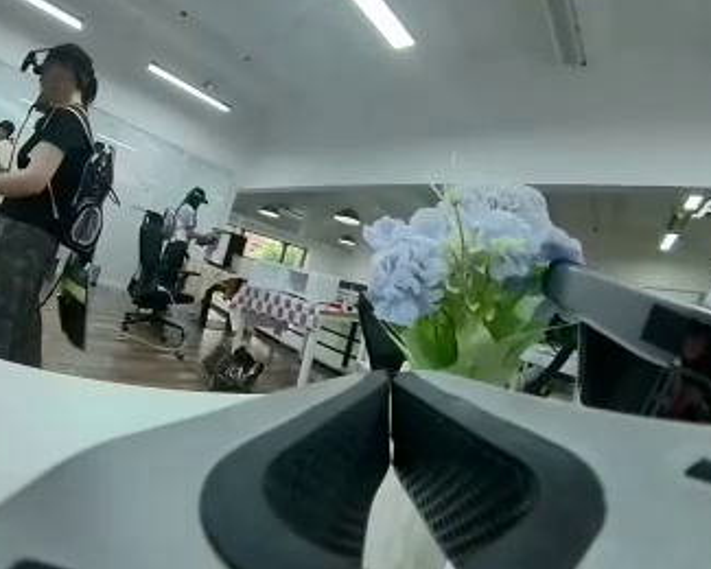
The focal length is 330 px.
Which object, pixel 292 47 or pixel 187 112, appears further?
pixel 187 112

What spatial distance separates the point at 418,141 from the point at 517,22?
5.463ft

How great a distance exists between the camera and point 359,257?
19.077ft

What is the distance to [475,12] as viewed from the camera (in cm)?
229.8

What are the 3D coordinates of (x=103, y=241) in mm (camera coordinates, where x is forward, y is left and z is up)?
(4331, 3727, 483)

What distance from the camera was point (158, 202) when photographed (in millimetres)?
4803

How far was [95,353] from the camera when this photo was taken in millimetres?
2299

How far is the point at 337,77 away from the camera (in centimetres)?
408.1

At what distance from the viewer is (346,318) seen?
9.137 ft

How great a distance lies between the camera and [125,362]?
7.801 feet

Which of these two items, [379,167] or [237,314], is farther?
[379,167]

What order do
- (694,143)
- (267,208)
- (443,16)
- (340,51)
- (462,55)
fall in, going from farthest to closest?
(267,208)
(340,51)
(462,55)
(443,16)
(694,143)

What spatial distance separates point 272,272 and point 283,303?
0.396 meters

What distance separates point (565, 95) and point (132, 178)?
579.9 cm

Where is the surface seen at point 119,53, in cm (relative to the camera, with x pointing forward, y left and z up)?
(367.0, 366.5, 322.2)

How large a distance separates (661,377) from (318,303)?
104.17 inches

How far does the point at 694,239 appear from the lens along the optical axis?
13.795ft

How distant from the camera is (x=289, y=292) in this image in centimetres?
295.8

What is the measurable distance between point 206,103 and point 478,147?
456.1 cm

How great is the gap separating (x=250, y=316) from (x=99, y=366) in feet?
4.255

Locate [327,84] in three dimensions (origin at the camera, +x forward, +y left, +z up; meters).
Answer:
(4.311, 0.476, 2.925)

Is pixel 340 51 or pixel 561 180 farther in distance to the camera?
pixel 340 51

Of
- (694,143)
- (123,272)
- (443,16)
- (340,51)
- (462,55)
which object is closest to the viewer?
(694,143)
